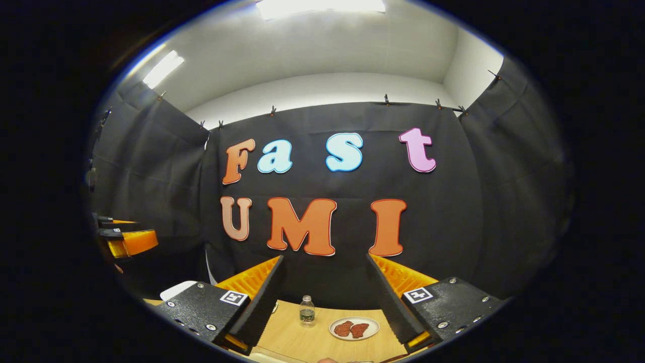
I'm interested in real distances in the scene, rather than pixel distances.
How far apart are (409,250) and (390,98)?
1286 mm

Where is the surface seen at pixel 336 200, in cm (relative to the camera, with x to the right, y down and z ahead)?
(5.8, 7.9, 73.2)

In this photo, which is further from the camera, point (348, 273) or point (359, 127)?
point (359, 127)

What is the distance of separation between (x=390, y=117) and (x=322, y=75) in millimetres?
1286

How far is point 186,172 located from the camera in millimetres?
781

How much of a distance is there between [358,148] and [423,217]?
497 mm

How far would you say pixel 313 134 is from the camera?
86.5cm

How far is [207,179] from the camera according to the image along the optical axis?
92.3 cm

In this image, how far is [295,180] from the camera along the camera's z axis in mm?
808

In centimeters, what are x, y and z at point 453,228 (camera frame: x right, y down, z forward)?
(61.6, 23.2, 56.0)

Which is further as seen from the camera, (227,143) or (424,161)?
(227,143)

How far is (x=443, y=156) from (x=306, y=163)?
751 mm

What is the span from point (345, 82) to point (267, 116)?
104.8 centimetres

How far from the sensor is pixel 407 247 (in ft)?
1.973

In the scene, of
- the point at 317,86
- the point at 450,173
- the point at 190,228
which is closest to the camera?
the point at 450,173

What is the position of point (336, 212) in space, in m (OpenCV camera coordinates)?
(0.058, 0.140, 0.719)

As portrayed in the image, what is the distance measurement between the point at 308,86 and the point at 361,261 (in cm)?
185.0

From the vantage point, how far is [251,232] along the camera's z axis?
2.604 ft

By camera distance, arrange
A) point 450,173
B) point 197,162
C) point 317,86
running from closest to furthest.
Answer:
point 450,173
point 197,162
point 317,86

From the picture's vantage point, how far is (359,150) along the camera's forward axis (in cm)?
79.0

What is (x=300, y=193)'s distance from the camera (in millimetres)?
784

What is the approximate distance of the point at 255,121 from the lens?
3.123 ft

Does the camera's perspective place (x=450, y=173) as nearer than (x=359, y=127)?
Yes
